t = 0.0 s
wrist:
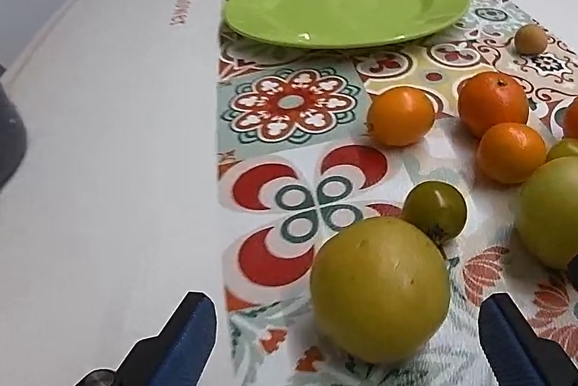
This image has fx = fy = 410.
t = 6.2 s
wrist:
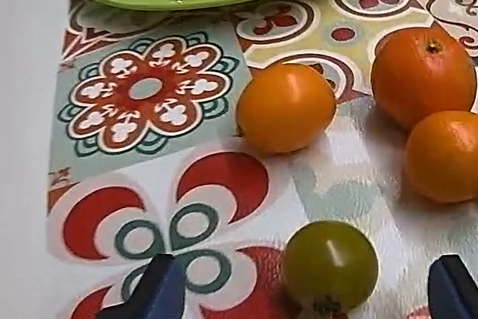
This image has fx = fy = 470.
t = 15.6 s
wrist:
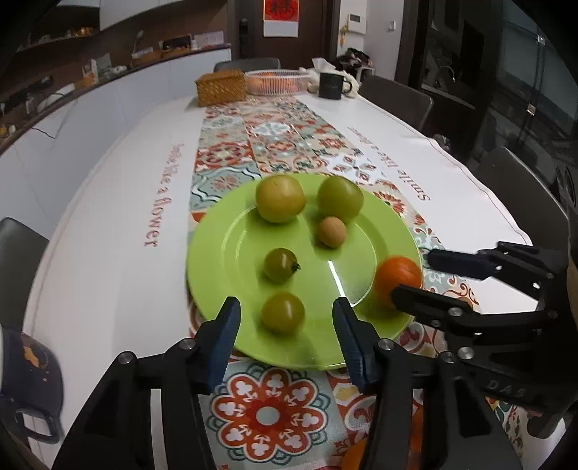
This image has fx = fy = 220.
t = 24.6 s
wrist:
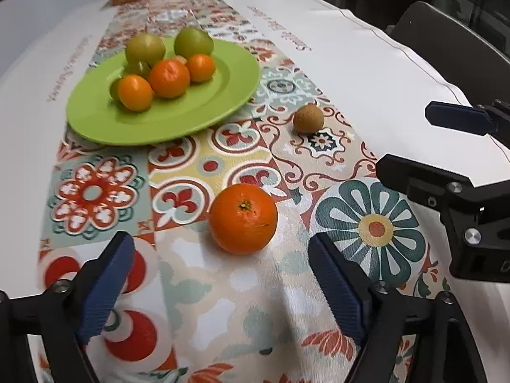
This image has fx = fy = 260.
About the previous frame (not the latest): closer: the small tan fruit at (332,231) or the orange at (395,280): The orange
